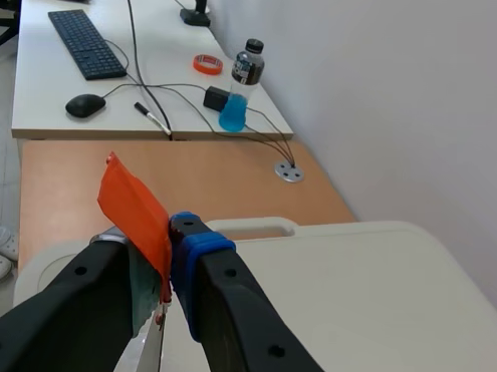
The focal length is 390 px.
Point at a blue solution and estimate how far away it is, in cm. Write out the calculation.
Pixel: (234, 112)
Edges: (229, 130), (238, 94)
Size in pixels = √((238 - 229)² + (130 - 94)²) = 37 px
True size ≈ 9.0 cm
Depth = focal length · true size / size in pixels = 390 · 9.0 / 37 = 94.9 cm
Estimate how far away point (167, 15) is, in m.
1.406
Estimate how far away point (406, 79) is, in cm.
73.5
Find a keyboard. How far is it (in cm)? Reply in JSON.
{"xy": [86, 45], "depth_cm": 110.1}
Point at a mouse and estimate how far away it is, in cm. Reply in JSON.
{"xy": [82, 105], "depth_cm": 89.5}
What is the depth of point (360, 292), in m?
0.450
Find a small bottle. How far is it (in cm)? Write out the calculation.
Pixel: (250, 62)
Edges: (228, 131), (256, 40)
Size in pixels = √((256 - 228)² + (131 - 40)²) = 95 px
True size ≈ 22.5 cm
Depth = focal length · true size / size in pixels = 390 · 22.5 / 95 = 92.4 cm
